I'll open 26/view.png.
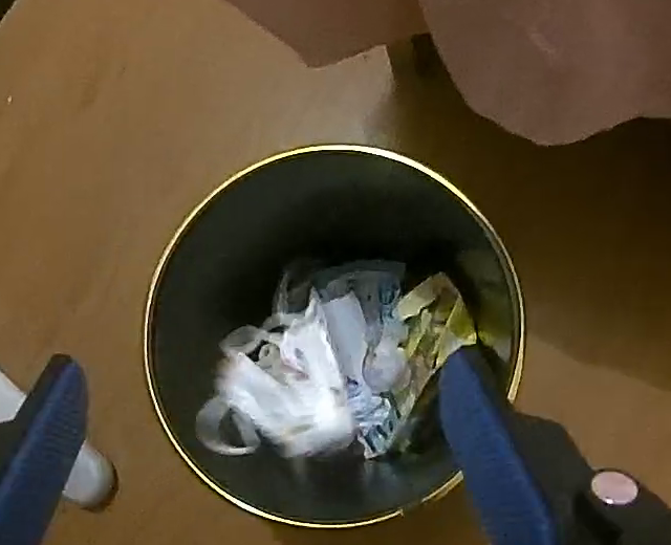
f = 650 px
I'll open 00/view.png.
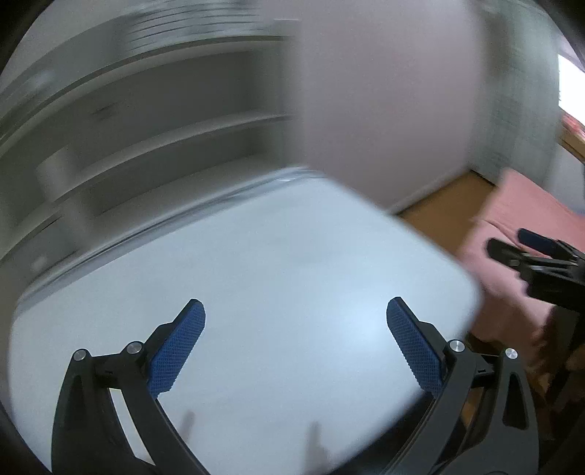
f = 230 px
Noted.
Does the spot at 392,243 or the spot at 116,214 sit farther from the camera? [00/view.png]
spot at 116,214
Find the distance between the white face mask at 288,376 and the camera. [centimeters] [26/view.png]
55
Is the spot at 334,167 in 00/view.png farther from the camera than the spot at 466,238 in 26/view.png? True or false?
true
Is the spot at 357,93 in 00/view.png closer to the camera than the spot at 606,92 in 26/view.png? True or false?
false
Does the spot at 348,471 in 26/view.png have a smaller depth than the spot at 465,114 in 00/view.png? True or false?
true
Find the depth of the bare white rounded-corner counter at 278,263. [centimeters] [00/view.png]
28
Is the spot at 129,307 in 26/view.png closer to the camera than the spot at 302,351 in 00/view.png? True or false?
false
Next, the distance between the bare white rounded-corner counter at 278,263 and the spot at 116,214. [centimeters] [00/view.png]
40
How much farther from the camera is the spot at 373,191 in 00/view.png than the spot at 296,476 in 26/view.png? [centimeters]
56
